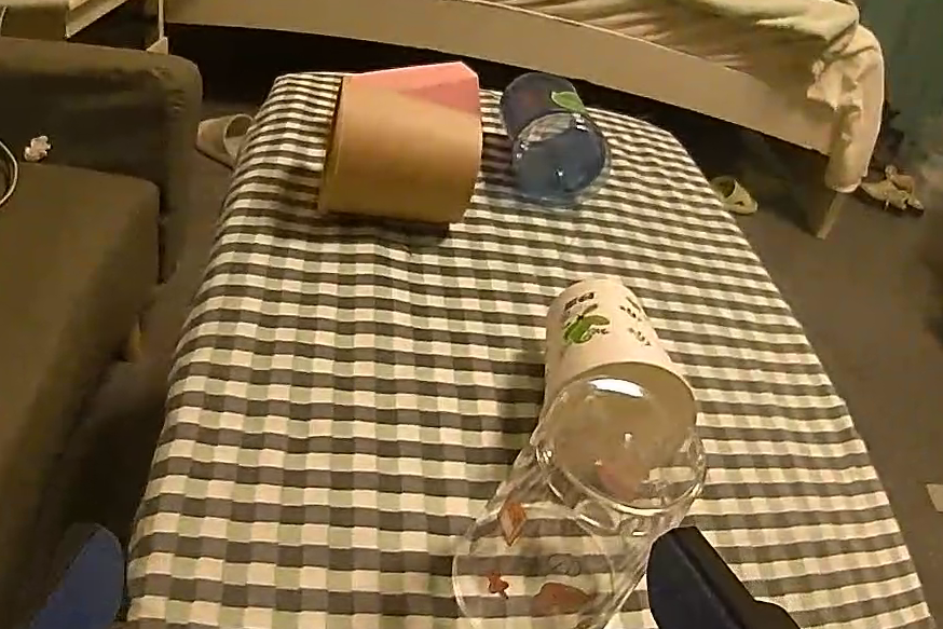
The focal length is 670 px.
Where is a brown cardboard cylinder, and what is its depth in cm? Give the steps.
Pixel: (402, 152)
Edge pixels: (327, 142), (479, 164)
Size in the image = √((479 - 327)² + (164 - 142)²) = 154 px
True size ≈ 8.9 cm
Depth = focal length × true size / size in the image = 670 × 8.9 / 154 = 38.7 cm
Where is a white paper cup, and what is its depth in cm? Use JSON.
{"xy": [607, 351], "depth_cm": 26.7}
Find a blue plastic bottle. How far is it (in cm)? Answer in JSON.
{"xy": [555, 139], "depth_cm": 43.4}
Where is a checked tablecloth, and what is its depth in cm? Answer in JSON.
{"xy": [364, 382], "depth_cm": 32.0}
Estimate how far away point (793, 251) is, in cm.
149.4
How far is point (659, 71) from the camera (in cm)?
133.9
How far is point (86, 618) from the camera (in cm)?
9.2
